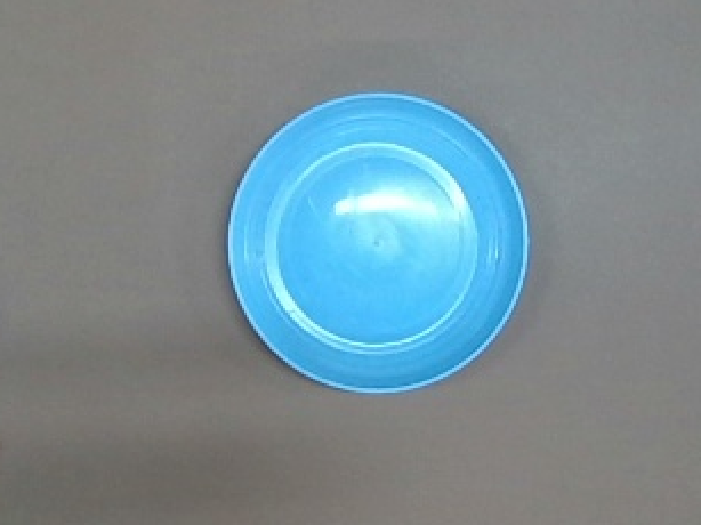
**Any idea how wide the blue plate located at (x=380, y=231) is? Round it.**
20 centimeters

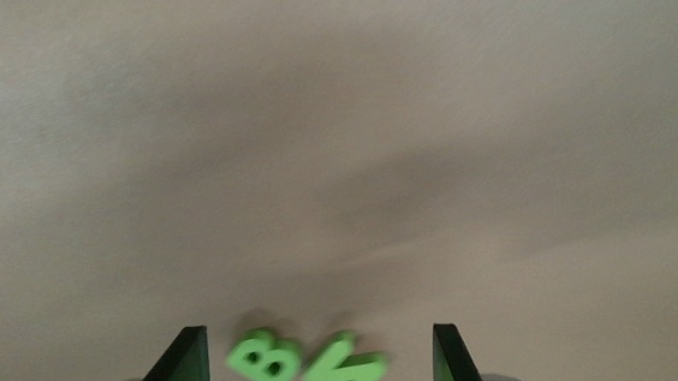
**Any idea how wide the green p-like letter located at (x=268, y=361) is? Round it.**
3 centimeters

